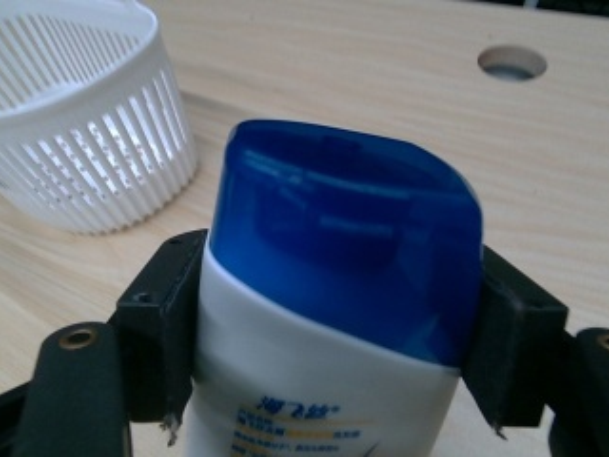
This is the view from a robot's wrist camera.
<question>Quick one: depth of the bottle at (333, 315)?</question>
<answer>It's about 6.8 cm away.</answer>
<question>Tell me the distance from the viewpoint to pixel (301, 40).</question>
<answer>37.4 cm, roughly.</answer>
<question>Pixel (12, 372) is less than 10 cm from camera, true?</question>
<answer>No</answer>
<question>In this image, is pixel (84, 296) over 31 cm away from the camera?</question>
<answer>No</answer>
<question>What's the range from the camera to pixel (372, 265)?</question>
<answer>6.8 cm, roughly.</answer>
